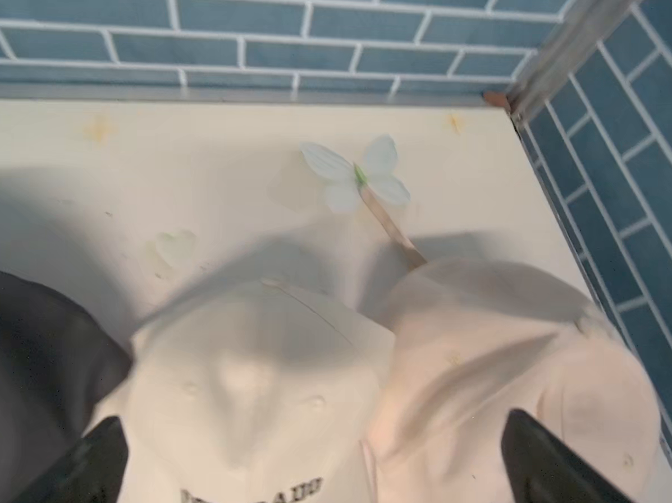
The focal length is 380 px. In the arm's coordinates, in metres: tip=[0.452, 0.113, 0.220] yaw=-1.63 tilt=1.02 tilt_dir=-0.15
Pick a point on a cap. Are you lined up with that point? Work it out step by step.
Cap: at (244, 404)
Where the gripper would land if lowered vertically: (269, 444)
Error right in the image ~ -0.015 m
Error up in the image ~ 0.016 m
Image right, in the arm's axes = (cos(yaw), sin(yaw)) = (cos(-1.63), sin(-1.63)) = (-0.059, -0.998)
Image up, in the arm's axes = (-sin(yaw), cos(yaw)) = (0.998, -0.059)
Move = error right * image right + error up * image up = -0.015 * (-0.059, -0.998) + 0.016 * (0.998, -0.059) = (0.017, 0.014) m
Goal = tip + move = (0.452, 0.113) + (0.017, 0.014) = (0.469, 0.127) m
Length of the move = sqrt(0.017**2 + 0.014**2) = 0.022 m
Lined up (within 0.02 m)? 0.022 >= 0.02, so no
